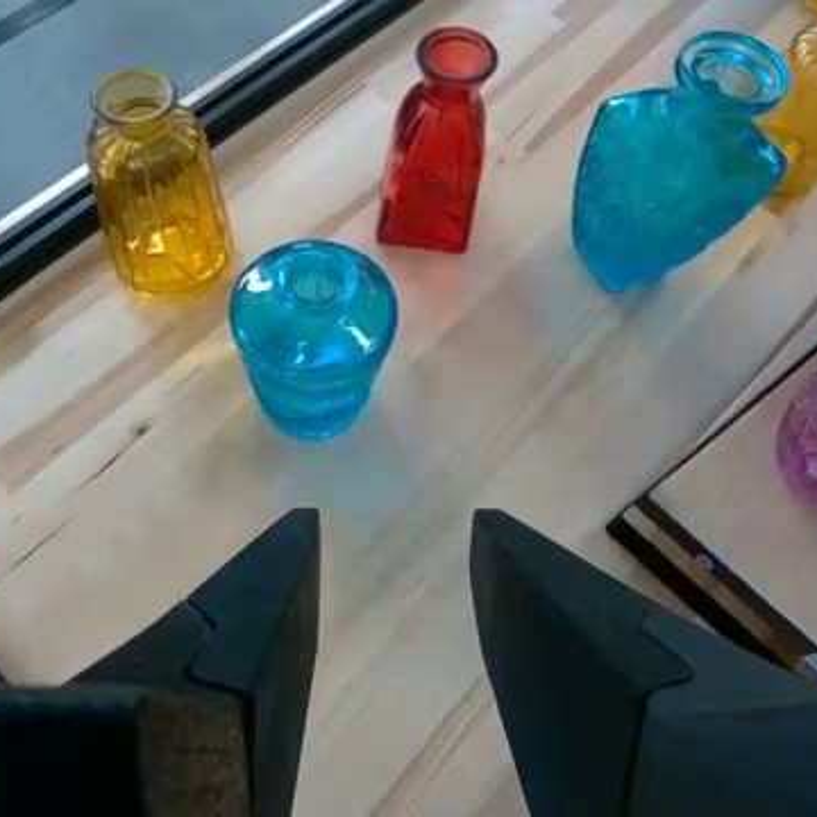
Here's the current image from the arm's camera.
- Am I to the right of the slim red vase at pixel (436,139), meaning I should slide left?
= no
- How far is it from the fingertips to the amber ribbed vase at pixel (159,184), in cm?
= 27.1
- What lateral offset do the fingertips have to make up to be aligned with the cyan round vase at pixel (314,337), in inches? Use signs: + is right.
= -0.8
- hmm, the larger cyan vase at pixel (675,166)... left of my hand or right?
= right
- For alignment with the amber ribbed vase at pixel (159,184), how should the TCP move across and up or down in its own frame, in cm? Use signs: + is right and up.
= (-9.2, 4.0)
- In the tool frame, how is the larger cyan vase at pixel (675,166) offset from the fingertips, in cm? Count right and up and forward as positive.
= (14.0, 4.8, 24.9)
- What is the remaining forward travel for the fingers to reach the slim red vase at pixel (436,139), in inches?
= 11.1
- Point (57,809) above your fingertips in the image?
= no
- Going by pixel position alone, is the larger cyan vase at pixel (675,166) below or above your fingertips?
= above
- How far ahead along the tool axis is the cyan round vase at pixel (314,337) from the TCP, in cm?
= 18.6
